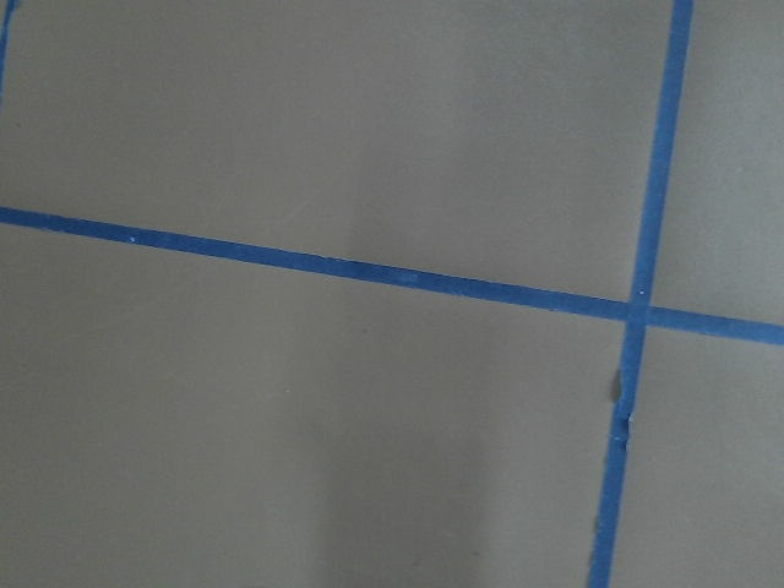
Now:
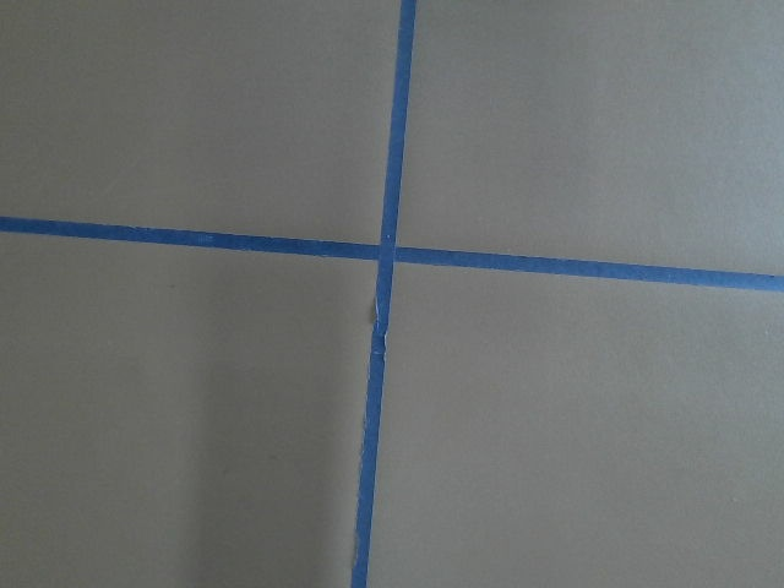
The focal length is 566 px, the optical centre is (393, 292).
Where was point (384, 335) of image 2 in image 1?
[628, 416]
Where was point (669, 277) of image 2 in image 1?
out of view
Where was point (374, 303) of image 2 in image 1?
[617, 375]
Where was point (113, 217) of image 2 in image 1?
[301, 244]
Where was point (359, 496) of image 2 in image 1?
out of view
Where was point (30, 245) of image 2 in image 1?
[204, 270]
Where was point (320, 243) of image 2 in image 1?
[552, 293]
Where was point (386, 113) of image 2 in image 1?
[648, 136]
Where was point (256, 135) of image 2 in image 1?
[480, 156]
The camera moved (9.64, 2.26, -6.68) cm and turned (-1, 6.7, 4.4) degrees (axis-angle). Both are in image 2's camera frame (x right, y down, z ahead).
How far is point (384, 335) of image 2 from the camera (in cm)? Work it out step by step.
Same point in image 1: (628, 416)
Lens distortion: small
With the camera's turn undone = (628, 416) rotated by (1, -6.7, -4.4) degrees = (561, 386)
Parallax in x = 561 − 384 = 177 px
Pixels from centre = 561 − 393 = 168 px
Depth = (focal length × move right − pixels from centre × move ahead) / parallax = (566 × 9.64 − 168 × (-6.68)) / 177 = (5456.24 − (-1122.24)) / 177 = 6578.48 / 177 = 37.2 cm
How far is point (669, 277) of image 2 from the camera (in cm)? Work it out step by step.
Same point in image 1: out of view, so can't triangulate
Estimated depth ≈ 36.8 cm
